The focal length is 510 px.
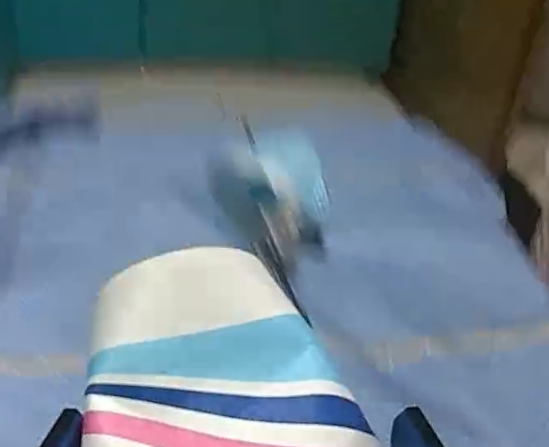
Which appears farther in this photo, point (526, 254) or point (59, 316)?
point (526, 254)

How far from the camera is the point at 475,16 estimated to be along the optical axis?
47.18 inches

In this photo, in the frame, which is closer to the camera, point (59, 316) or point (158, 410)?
point (158, 410)

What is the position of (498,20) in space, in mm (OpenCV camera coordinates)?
(546, -505, 1100)

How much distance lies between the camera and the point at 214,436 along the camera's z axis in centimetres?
9.8

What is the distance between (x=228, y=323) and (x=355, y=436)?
0.130 feet

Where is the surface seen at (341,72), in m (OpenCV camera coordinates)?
(0.236, -0.529, 1.730)

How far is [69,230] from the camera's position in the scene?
27.0 cm

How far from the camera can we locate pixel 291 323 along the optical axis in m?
0.123

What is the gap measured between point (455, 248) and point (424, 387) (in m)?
0.110

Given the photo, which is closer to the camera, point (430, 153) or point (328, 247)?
point (328, 247)

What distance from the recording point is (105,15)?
1474 mm

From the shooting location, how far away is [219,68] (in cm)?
165.3

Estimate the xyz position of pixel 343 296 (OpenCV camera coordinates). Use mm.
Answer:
(34, 35, 247)

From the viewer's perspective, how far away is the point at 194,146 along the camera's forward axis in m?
0.357

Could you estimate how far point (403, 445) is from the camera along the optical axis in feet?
0.329

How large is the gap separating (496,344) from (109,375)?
191 millimetres

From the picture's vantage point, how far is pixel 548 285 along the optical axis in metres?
0.283

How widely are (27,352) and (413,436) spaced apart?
0.565 ft

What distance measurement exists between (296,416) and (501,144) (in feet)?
3.937

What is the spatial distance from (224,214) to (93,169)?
0.102m

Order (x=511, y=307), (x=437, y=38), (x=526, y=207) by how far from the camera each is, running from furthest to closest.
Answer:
(x=437, y=38) > (x=526, y=207) > (x=511, y=307)

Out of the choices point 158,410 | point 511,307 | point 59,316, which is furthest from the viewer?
point 511,307
